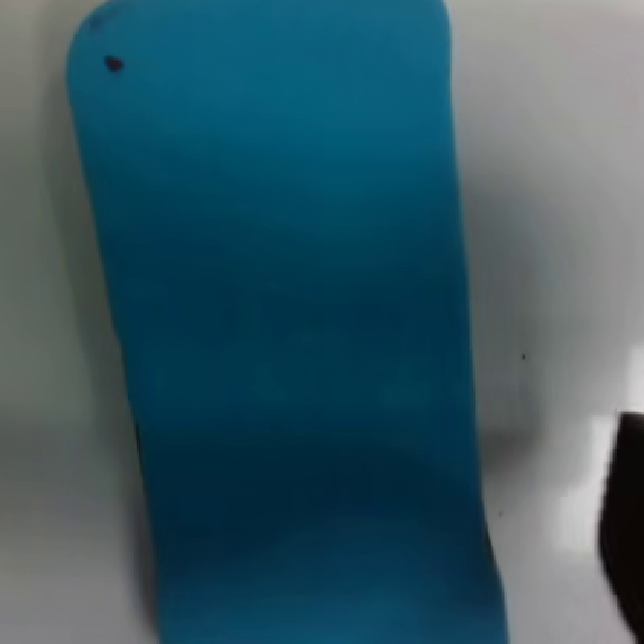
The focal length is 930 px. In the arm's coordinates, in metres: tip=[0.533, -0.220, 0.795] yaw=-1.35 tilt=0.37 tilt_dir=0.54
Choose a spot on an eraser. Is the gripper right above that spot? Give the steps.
Eraser: at (272, 309)
Going straight down, the gripper lands at: (256, 469)
Gap right in the picture ≈ 0.002 m
Gap up in the picture ≈ 0.024 m
Picture right, in the arm's axes = (cos(yaw), sin(yaw)) = (cos(-1.35), sin(-1.35)) = (0.219, -0.976)
Picture up, in the arm's axes = (-sin(yaw), cos(yaw)) = (0.976, 0.219)
Move = gap right · picture right + gap up · picture up = 0.002 · (0.219, -0.976) + 0.024 · (0.976, 0.219) = (0.024, 0.003) m
New position = tip + move = (0.533, -0.220) + (0.024, 0.003) = (0.557, -0.217) m
Distance to move = √(0.024² + 0.003²) = 0.024 m
Lined up (within 0.02 m)? 0.024 ≥ 0.02, so no
